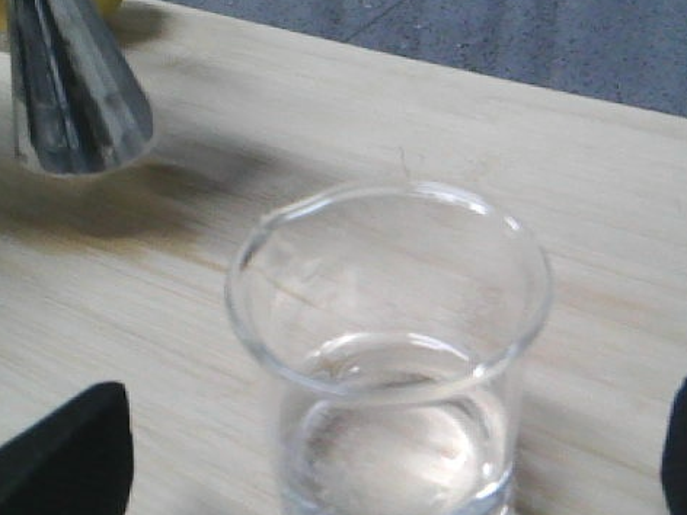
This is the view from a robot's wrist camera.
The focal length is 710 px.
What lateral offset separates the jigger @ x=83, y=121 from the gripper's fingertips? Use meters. Left 0.089m.
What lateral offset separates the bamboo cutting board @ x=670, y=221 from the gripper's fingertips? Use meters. Right 0.079m.
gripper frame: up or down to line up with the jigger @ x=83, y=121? Up.
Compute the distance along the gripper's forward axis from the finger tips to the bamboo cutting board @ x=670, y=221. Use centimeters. Approximately 10.3cm.
